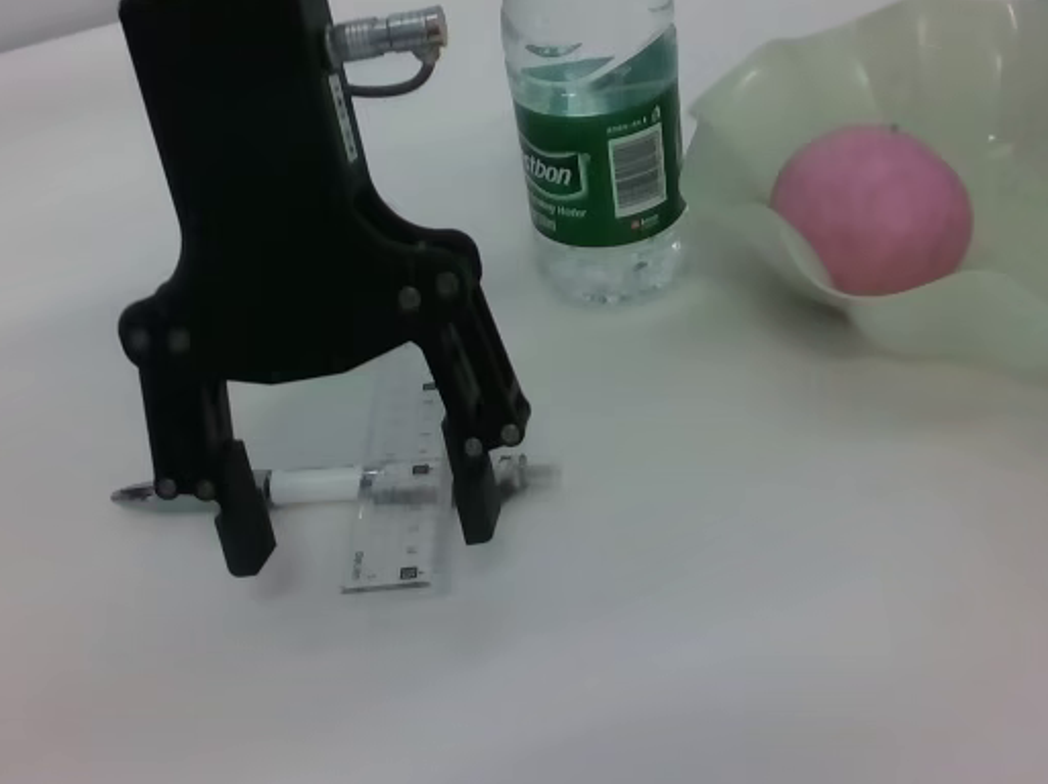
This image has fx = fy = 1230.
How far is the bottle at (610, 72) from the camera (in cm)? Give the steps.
True size ≈ 5.7 cm
Endpoints: (509, 82), (676, 67)
Size in pixels = sqrt((676 - 509)^2 + (82 - 67)^2) = 168 px
Distance from the camera = focal length * true size / size in pixels = 1230 * 5.7 / 168 = 41.7 cm
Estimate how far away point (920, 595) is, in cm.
33.8
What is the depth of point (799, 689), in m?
0.320
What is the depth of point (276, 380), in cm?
30.3
